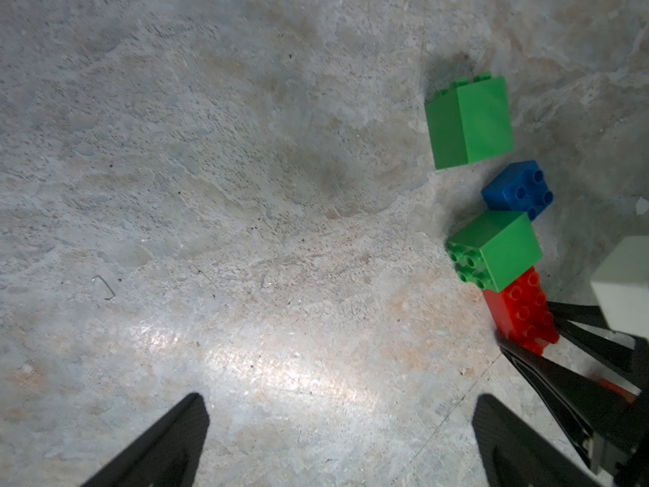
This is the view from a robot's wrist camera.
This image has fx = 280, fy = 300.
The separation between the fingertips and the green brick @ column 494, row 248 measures 0.128 meters.
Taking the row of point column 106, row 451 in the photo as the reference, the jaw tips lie above it.
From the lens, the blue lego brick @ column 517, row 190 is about 0.180 meters away.
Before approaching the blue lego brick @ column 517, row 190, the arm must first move 0.113 meters to the right and 0.034 meters up.
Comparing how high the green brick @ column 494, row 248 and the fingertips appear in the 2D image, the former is higher.
